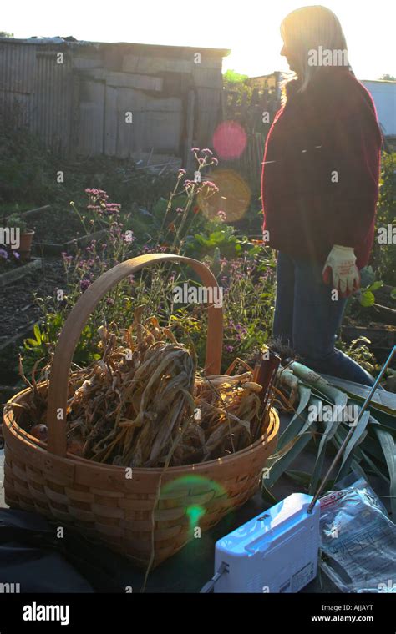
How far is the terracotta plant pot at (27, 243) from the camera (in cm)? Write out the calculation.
Edges: (28, 230), (23, 260)
Real size ≈ 26.2 cm
Size in the image = sqrt((28 - 23)^2 + (260 - 230)^2) = 30 px
Focal length ≈ 630 px
Distance from the camera = focal length * real size / size in the image = 630 * 26.2 / 30 = 550.2 cm
